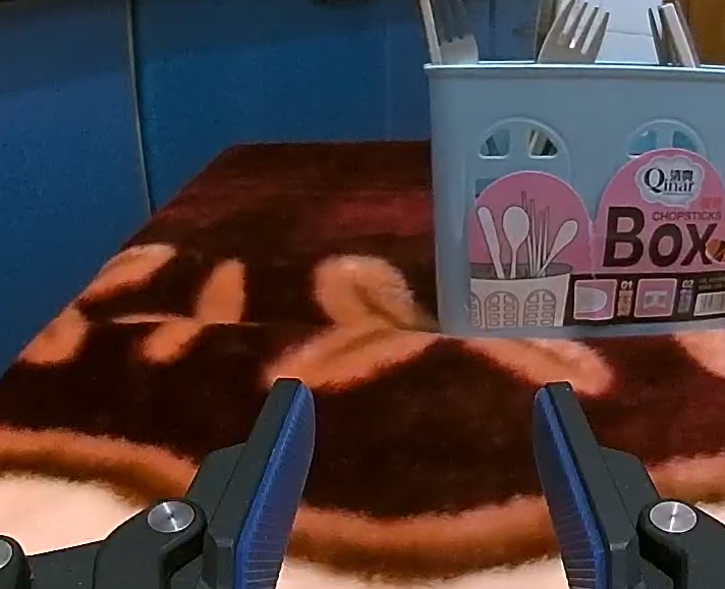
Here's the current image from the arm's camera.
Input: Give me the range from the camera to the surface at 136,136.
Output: Approximately 26.5in.
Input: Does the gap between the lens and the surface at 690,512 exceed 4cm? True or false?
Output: true
